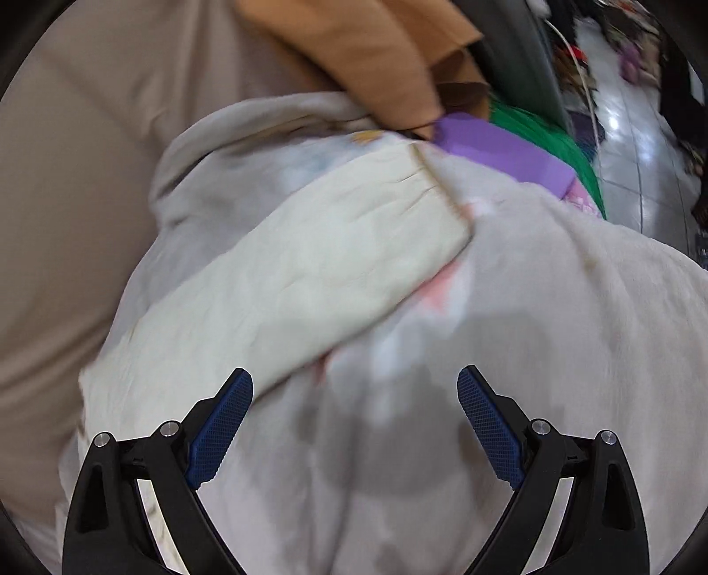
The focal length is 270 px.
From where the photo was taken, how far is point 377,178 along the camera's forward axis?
263 mm

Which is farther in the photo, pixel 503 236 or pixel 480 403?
pixel 503 236

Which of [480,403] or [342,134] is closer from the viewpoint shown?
[480,403]

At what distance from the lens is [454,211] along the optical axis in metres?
0.21

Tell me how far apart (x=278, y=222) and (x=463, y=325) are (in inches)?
8.59

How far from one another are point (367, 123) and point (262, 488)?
1.482 feet

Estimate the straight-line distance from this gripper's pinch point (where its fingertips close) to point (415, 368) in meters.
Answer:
0.06

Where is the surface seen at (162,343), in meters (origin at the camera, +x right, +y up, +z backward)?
(-0.254, -0.060, -0.294)

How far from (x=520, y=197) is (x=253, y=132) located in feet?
1.09

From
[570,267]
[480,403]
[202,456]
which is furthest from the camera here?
[570,267]

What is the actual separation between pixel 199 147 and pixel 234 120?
0.06 m

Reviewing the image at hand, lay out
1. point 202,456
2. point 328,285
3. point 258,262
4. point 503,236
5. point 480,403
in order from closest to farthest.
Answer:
point 202,456 → point 480,403 → point 503,236 → point 328,285 → point 258,262

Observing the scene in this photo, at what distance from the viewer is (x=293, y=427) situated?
0.625 ft

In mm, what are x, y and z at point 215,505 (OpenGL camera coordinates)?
(-137, -203, -185)

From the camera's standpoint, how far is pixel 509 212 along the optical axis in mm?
185

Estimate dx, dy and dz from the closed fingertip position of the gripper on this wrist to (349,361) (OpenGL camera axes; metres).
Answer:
(-0.005, -0.009, -0.065)

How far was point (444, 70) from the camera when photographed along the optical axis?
0.29 metres

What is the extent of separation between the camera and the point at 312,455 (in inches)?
6.77

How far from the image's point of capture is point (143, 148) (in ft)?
1.02

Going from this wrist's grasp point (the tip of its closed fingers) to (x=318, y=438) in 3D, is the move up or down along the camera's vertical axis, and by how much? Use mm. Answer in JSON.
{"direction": "down", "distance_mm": 64}

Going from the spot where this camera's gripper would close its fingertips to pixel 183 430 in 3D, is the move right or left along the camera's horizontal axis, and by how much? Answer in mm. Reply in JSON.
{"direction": "left", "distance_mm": 56}

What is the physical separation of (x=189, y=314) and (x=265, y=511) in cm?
24.9

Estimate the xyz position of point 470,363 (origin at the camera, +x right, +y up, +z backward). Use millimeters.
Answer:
(71, -40, -155)

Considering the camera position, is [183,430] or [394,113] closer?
[183,430]

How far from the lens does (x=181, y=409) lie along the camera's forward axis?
0.737 feet

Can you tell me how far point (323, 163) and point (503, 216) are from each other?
0.21 meters

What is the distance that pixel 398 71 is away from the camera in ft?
0.84
